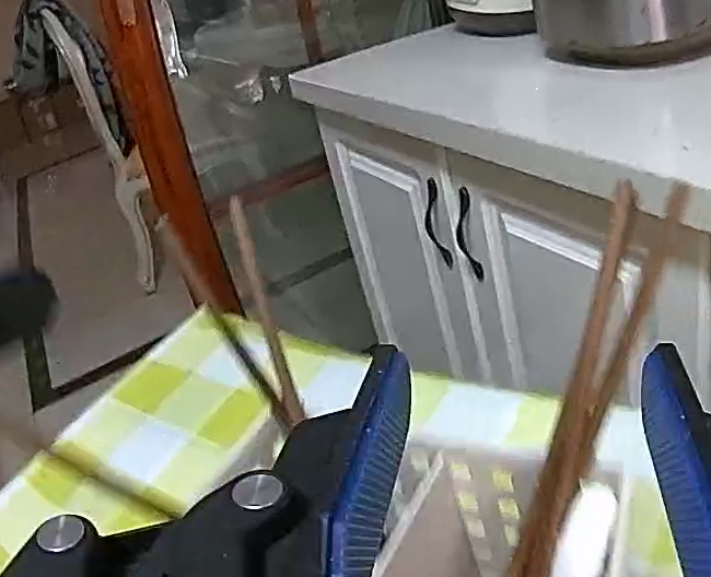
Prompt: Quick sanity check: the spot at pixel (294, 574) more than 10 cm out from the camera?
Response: nope

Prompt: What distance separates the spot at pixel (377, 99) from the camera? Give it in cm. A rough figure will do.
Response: The spot at pixel (377, 99) sits 86 cm from the camera.

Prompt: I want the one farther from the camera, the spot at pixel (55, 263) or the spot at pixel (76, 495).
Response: Between the spot at pixel (76, 495) and the spot at pixel (55, 263), the one that lies farther from the camera is the spot at pixel (55, 263).

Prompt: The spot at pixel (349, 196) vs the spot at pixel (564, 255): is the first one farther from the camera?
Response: yep

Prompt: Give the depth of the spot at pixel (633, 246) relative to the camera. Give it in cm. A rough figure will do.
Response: The camera is separated from the spot at pixel (633, 246) by 59 cm.

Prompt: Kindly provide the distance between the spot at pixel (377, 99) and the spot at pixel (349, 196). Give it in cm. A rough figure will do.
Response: Straight-line distance, the spot at pixel (377, 99) to the spot at pixel (349, 196): 30 cm.

